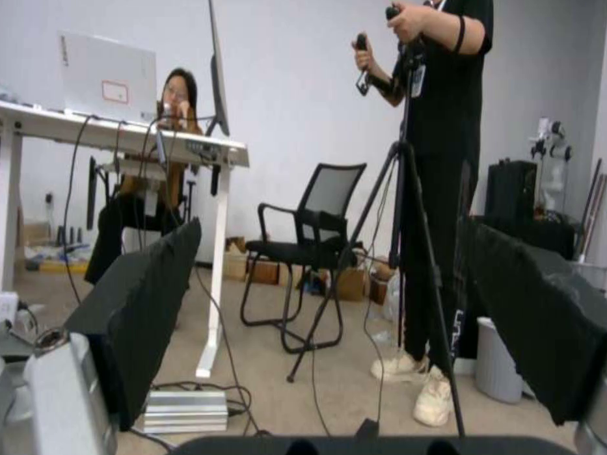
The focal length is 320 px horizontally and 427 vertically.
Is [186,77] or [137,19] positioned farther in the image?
[137,19]

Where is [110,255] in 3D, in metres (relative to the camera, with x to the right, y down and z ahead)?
(-1.031, 0.112, 1.697)

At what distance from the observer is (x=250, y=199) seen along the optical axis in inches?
135.90

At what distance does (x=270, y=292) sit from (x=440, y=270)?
1.832 meters

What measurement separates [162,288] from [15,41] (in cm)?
406.9

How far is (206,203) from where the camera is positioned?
130.10 inches

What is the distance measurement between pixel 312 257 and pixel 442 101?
2.867 ft

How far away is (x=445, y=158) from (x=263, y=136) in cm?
241.0

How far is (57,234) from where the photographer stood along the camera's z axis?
3.290 m

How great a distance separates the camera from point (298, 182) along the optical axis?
3526 mm

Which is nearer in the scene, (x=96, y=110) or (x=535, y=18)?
(x=96, y=110)

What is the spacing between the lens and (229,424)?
3.434 ft

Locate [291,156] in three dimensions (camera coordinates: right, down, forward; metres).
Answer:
(-0.134, -0.585, 3.495)

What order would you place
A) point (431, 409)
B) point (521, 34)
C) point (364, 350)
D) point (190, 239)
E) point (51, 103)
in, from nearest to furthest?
point (190, 239) < point (431, 409) < point (364, 350) < point (51, 103) < point (521, 34)

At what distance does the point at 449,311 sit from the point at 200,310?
1.560 metres

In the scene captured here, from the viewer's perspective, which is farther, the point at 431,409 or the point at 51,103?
the point at 51,103

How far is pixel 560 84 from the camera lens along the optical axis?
158.42 inches

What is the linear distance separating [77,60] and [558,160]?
4.358m

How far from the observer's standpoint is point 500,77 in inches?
152.03

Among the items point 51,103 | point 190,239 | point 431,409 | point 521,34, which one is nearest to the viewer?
point 190,239

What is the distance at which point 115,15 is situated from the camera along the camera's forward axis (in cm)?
308.4

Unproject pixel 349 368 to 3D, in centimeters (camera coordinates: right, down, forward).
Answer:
(23.7, 54.3, 161.1)

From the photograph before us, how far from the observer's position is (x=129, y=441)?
911 millimetres
